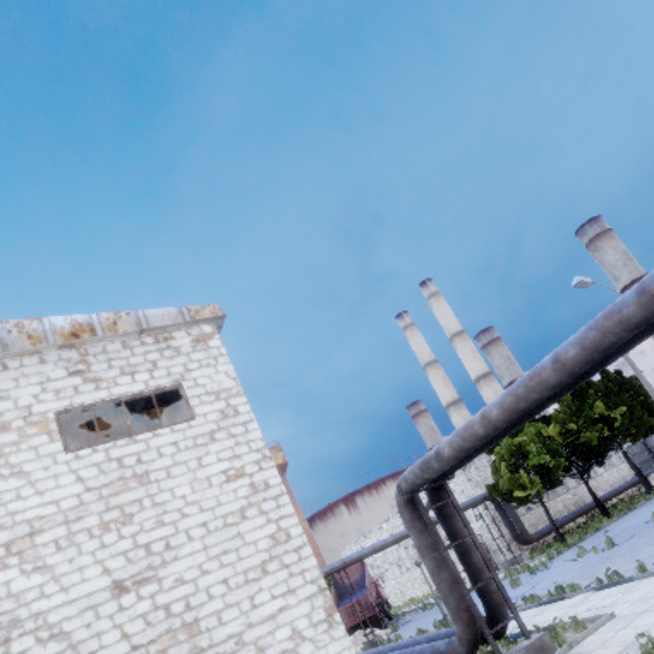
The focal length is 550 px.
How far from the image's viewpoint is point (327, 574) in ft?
104

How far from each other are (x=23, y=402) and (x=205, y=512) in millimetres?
4619

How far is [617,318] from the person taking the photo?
8248 mm

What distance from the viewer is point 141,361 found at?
13547mm

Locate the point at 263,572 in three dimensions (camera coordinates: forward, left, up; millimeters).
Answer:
(11563, 1372, -5375)

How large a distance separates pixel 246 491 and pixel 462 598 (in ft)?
19.4

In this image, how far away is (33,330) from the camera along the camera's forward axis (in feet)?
41.8

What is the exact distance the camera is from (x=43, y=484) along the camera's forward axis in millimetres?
11153

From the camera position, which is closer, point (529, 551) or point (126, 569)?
point (126, 569)

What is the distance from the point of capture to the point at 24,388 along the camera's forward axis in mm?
12193

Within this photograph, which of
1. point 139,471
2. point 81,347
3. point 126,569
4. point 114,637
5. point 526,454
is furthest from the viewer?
point 526,454

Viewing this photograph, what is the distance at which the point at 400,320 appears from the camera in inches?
3008

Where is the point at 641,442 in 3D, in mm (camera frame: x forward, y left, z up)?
(52045, -30596, -11395)

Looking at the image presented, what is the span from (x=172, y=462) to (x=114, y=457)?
124cm

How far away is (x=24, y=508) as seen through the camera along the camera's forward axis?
1078cm

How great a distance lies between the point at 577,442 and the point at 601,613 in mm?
24686

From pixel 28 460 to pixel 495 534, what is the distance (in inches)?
1445

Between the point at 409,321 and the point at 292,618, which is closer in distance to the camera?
the point at 292,618

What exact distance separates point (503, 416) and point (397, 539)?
1065 inches

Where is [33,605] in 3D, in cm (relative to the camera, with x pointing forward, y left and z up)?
(988, 542, -518)

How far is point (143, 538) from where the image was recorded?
11174 millimetres

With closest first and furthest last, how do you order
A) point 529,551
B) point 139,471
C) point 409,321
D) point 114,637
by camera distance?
point 114,637, point 139,471, point 529,551, point 409,321
